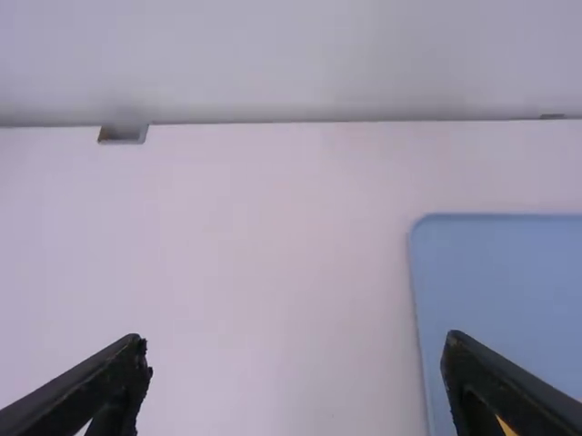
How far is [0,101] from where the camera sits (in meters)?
0.48

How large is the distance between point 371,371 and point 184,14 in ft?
1.33

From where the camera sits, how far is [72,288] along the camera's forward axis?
385 mm

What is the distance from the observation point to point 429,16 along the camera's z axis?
360 millimetres

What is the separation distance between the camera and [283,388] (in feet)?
1.10

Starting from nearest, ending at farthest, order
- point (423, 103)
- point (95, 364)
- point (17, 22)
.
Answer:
point (95, 364) < point (17, 22) < point (423, 103)

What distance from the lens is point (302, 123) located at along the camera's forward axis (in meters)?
0.47

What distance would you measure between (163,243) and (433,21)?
37.5cm

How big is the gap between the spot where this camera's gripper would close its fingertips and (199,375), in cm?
28.7

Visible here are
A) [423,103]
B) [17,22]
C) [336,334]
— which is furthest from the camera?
[423,103]

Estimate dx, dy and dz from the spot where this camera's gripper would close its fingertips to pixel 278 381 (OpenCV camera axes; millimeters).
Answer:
(-14, 117, 243)

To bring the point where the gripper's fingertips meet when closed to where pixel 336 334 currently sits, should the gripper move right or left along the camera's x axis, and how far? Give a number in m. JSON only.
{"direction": "right", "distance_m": 0.043}

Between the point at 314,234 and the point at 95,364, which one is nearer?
the point at 95,364

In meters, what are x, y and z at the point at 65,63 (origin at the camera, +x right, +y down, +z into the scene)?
(-0.273, -0.191, 0.423)

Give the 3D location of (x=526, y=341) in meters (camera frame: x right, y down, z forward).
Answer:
(0.228, 0.116, 0.343)

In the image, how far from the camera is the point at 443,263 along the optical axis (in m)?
0.38

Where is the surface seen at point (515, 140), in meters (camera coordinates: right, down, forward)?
(0.282, -0.104, 0.447)

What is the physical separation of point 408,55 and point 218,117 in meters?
0.26

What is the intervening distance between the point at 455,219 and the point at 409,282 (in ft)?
0.30

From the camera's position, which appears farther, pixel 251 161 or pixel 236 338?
pixel 251 161

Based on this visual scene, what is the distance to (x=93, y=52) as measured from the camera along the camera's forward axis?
16.06 inches

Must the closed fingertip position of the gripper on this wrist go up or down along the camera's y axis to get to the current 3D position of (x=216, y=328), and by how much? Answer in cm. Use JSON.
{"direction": "down", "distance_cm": 7.3}

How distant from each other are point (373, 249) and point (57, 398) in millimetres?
355

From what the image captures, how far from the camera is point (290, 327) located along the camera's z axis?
0.36m

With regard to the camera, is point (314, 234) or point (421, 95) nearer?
point (314, 234)

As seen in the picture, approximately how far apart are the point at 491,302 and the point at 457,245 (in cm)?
6.6

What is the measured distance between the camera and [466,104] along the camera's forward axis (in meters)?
0.47
